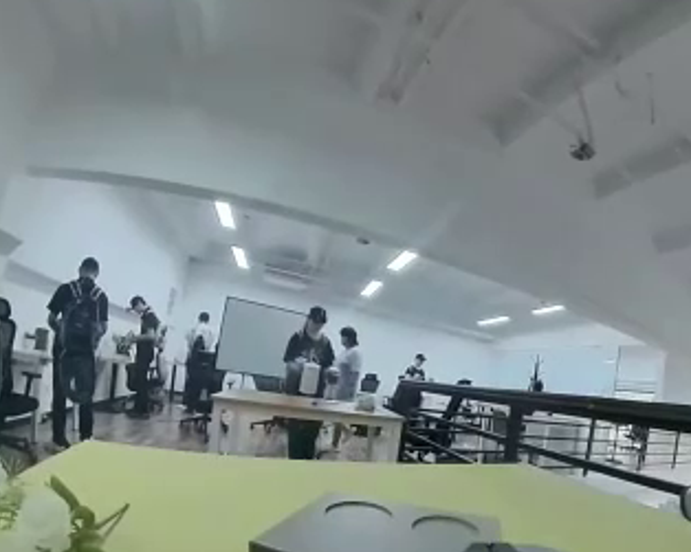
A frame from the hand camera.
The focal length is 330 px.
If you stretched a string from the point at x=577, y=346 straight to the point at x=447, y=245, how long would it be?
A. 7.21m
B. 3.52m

B.

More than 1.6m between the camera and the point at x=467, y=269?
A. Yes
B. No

A.

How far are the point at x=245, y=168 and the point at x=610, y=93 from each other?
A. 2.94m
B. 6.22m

A.

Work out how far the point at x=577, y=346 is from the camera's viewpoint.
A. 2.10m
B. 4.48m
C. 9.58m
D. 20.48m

B.

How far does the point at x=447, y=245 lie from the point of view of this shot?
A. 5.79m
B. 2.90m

B.

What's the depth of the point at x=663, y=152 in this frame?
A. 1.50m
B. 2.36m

B.

